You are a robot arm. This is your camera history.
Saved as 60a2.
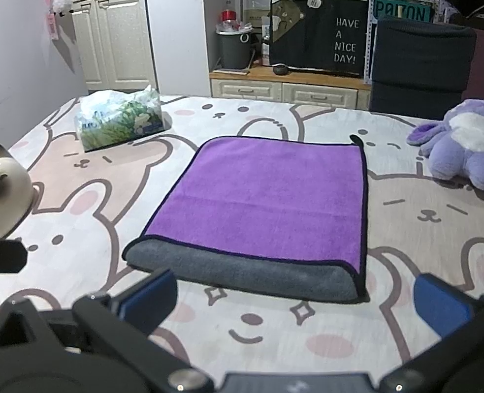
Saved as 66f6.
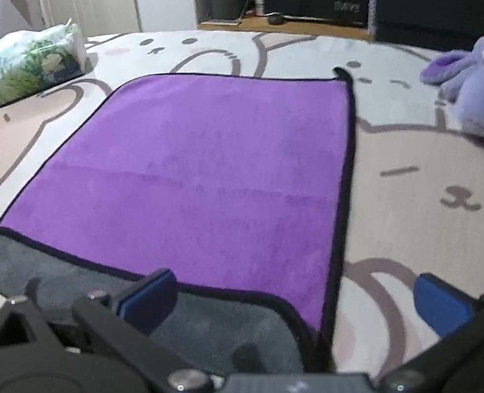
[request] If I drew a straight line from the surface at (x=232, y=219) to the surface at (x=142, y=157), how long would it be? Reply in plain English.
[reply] The real-world distance between the surface at (x=232, y=219) and the surface at (x=142, y=157) is approximately 11.8 centimetres.
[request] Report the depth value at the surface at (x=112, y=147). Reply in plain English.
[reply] The camera sees the surface at (x=112, y=147) at a depth of 35.0 centimetres.
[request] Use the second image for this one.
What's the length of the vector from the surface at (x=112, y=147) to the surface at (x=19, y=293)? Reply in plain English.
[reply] The surface at (x=112, y=147) and the surface at (x=19, y=293) are 17.3 centimetres apart.
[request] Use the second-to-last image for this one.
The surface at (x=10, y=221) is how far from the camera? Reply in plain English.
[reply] In camera coordinates, the surface at (x=10, y=221) has a depth of 52.7 centimetres.
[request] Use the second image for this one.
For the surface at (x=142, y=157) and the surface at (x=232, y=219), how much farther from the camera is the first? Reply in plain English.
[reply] Measured from the camera, the surface at (x=142, y=157) sits behind the surface at (x=232, y=219) by 6.2 centimetres.
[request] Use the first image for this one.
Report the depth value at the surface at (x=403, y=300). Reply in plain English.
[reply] The range from the camera to the surface at (x=403, y=300) is 38.1 centimetres.
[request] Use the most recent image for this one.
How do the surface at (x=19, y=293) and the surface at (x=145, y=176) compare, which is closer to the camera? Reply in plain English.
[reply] Comparing how far the surface at (x=19, y=293) and the surface at (x=145, y=176) are from the camera, the nearer is the surface at (x=19, y=293).
